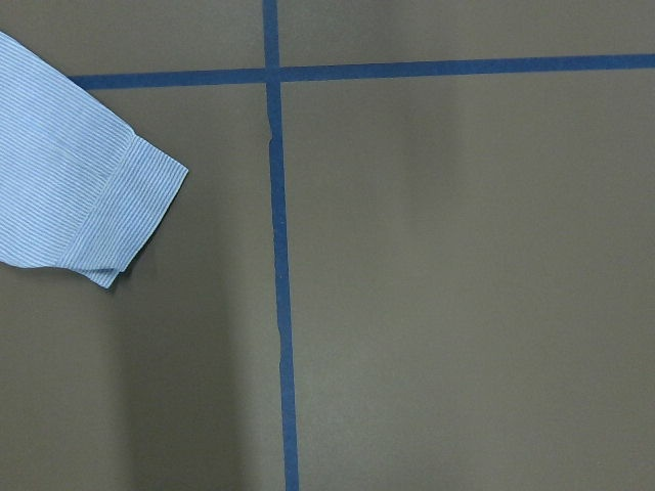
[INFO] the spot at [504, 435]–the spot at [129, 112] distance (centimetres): 36
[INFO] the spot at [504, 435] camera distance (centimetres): 35
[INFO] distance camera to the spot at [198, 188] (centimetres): 33
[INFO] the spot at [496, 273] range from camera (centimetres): 34
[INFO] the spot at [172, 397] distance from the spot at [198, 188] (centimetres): 15
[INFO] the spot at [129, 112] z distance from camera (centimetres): 33
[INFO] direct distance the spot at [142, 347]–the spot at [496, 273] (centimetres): 26
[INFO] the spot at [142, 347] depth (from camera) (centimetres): 34
